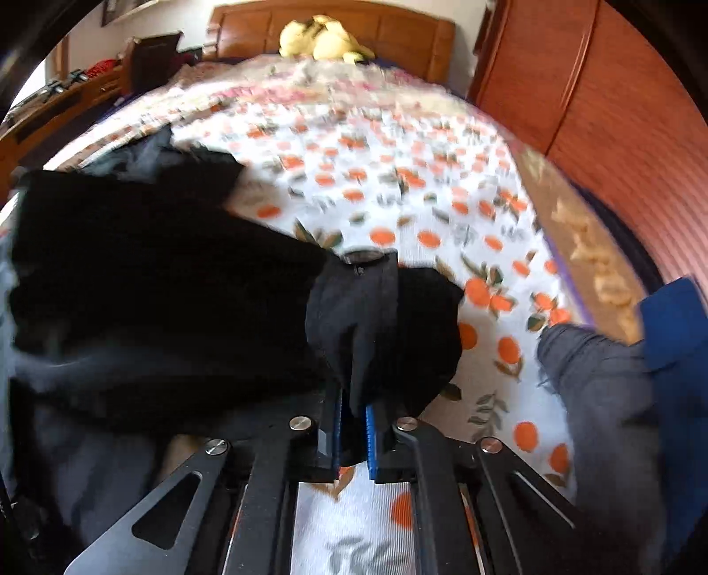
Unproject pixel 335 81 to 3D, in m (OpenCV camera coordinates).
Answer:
(-0.059, -0.759, 0.715)

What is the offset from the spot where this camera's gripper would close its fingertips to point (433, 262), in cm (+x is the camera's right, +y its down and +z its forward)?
(6.1, -6.7, 7.4)

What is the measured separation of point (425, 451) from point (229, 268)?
120mm

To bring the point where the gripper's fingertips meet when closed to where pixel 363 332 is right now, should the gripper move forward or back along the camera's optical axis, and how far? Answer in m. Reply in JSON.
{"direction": "back", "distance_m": 0.038}

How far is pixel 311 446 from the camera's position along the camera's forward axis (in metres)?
0.070

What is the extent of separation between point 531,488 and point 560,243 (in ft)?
0.987

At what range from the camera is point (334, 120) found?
1.295 ft

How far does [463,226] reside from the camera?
9.38 inches

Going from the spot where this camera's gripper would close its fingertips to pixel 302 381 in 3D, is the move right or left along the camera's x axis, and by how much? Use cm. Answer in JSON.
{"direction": "left", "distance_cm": 2.5}

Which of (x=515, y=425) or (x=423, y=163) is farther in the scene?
(x=423, y=163)

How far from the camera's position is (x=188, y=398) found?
0.105 meters

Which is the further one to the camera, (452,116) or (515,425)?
(452,116)

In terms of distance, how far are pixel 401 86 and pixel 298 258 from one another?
3.452ft

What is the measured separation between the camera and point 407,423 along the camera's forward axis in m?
0.075

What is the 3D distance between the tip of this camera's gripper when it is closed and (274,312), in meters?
0.051

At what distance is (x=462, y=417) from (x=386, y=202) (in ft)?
0.642

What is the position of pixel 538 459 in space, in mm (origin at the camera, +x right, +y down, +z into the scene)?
(114, 97, 117)

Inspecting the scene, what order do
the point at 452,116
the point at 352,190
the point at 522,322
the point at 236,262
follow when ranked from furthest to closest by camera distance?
the point at 452,116, the point at 352,190, the point at 522,322, the point at 236,262

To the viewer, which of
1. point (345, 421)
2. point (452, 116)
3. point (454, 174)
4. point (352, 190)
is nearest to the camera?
point (345, 421)

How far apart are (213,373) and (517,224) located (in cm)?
31.1

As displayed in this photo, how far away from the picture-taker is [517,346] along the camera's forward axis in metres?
0.165

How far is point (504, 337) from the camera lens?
169 millimetres

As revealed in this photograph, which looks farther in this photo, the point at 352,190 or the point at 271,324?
the point at 352,190

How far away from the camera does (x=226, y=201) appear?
0.214 meters

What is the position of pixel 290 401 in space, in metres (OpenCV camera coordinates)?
(-0.029, 0.047, 0.120)

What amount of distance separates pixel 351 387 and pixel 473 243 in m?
0.191

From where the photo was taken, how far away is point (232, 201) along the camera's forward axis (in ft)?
0.711
